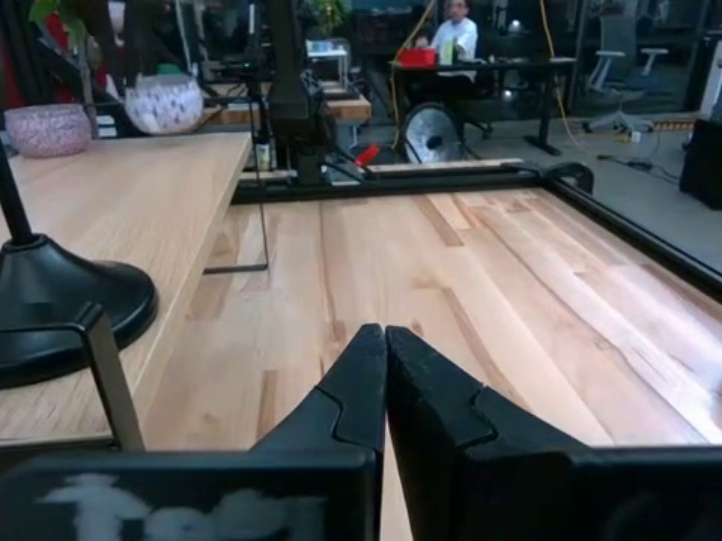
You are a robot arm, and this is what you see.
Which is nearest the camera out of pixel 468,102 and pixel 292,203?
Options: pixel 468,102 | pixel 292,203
pixel 292,203
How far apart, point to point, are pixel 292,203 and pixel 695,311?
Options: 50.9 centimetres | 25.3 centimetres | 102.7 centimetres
50.9 centimetres
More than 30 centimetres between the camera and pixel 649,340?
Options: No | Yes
Yes
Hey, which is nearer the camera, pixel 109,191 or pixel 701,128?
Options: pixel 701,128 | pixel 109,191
pixel 109,191
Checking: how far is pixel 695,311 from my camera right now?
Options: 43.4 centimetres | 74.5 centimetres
43.4 centimetres
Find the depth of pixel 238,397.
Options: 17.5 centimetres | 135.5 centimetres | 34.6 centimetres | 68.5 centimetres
34.6 centimetres
